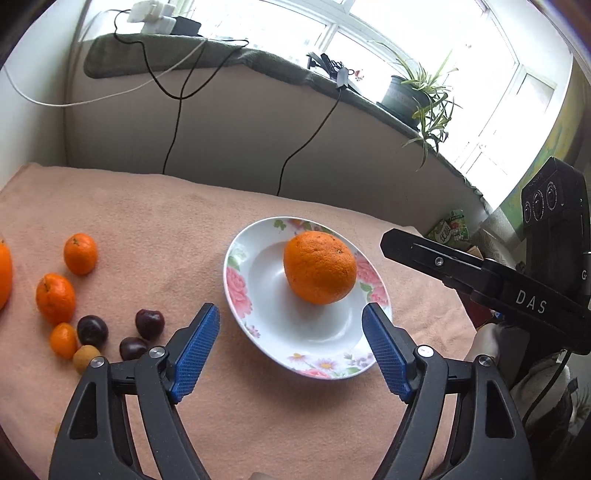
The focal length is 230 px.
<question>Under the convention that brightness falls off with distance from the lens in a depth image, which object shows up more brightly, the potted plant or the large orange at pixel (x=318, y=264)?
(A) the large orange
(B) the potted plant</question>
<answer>A</answer>
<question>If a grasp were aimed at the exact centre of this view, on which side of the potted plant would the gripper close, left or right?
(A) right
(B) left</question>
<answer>B</answer>
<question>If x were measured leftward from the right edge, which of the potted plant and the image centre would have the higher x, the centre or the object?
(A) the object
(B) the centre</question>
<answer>B</answer>
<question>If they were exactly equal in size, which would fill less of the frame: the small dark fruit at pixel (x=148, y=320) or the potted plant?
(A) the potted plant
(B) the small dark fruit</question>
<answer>A</answer>
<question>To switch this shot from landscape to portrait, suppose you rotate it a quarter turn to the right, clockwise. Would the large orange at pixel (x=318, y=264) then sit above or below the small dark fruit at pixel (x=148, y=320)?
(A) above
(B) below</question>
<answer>B</answer>
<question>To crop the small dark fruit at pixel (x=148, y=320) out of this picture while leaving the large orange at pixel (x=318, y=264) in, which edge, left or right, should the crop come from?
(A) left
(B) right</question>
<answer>A</answer>
